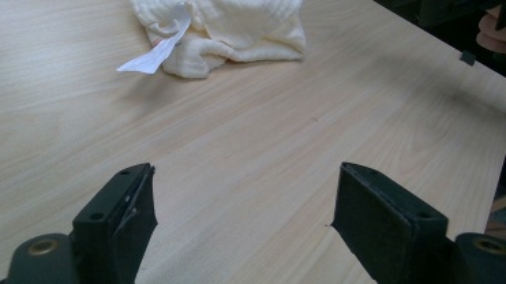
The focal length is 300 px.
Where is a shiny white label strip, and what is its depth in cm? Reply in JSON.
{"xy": [145, 64], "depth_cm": 21.2}
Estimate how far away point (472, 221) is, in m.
0.227
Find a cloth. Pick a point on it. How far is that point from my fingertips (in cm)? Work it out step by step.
Where the fingertips would meet: pixel (242, 183), depth ~ 11.4 cm
Cloth: pixel (242, 30), depth ~ 26.9 cm
Forward = object depth - fingertip depth = 26.9 - 11.4 = 15.5 cm
Right of the fingertips ~ 1.3 cm
Down from the fingertips ~ -12.9 cm
Distance = sqrt(forward**2 + right**2 + down**2) = sqrt(15.5**2 + 1.3**2 + (-12.9)**2) = 20.2 cm
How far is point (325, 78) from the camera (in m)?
0.304
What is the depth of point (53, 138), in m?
0.179
